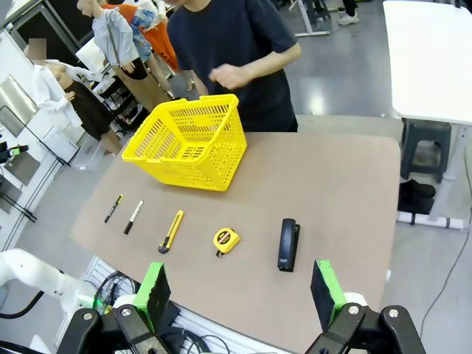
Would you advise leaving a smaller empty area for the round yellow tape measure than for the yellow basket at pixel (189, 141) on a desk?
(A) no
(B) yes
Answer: B
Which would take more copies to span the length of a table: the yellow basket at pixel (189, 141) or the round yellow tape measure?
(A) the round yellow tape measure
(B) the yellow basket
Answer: A
